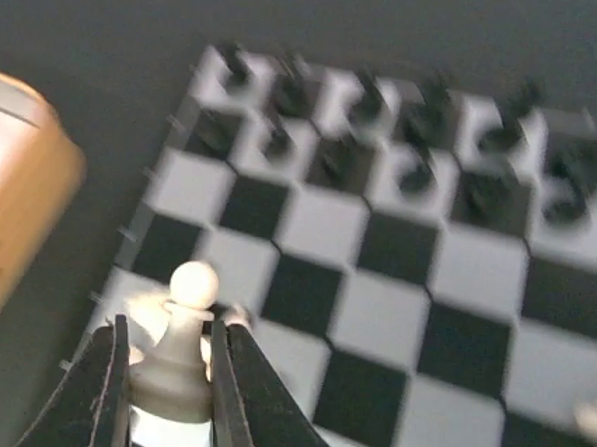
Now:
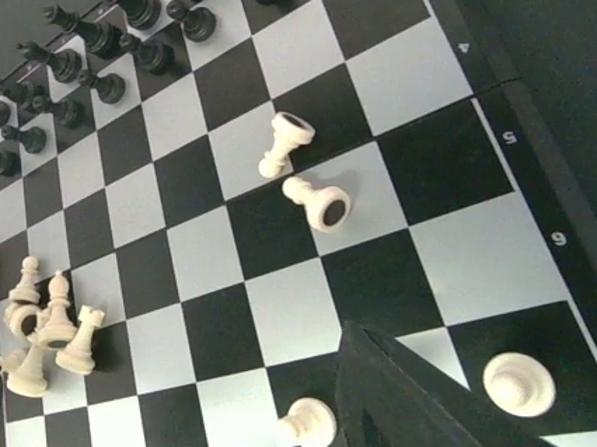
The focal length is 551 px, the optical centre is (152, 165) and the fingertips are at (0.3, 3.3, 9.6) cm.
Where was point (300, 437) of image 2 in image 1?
out of view
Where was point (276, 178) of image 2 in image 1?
[592, 438]
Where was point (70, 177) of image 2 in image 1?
[306, 225]
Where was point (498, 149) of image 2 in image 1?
out of view
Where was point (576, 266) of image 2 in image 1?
out of view
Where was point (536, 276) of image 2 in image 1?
out of view
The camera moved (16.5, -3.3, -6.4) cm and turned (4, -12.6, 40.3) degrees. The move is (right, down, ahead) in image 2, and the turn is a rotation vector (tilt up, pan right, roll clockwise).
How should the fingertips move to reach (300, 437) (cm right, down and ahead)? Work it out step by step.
In image 1: out of view, so can't triangulate
Depth ≈ 17.0 cm
Right of the camera = (x − centre x) × depth ÷ focal length = (300 − 152) × 17.0 ÷ 551 = 4.6 cm
Down from the camera = (y − centre y) × depth ÷ focal length = (437 − 165) × 17.0 ÷ 551 = 8.4 cm
From the fingertips = (right, down, depth) − fingertips = (4.6, 8.4, 17.0) − (0.3, 3.3, 9.6) = (4.3, 5.1, 7.4) cm
Between the fingers? no
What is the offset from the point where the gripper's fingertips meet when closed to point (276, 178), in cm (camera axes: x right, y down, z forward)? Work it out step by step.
In image 1: (592, 438)
Lens distortion: small
Without the rotation = (592, 438) rotated by (-4, 12.6, -40.3) degrees = (965, 57)
Shift in x = 965 − 276 = 689 px
Pixels from centre = 965 − 152 = 813 px
Depth = (focal length × move right − pixels from centre × move ahead) ÷ shift = (551 × 16.5 − 813 × (-6.4)) ÷ 689 = (9091.5 − (-5203.2)) ÷ 689 = 14294.7 ÷ 689 = 20.7 cm
Right of the camera = (x − centre x) × depth ÷ focal length = (276 − 152) × 20.7 ÷ 551 = 4.7 cm
Down from the camera = (y − centre y) × depth ÷ focal length = (178 − 165) × 20.7 ÷ 551 = 0.5 cm
From the fingertips = (right, down, depth) − fingertips = (4.7, 0.5, 20.7) − (0.3, 3.3, 9.6) = (4.4, -2.8, 11.1) cm
Between the fingers? no
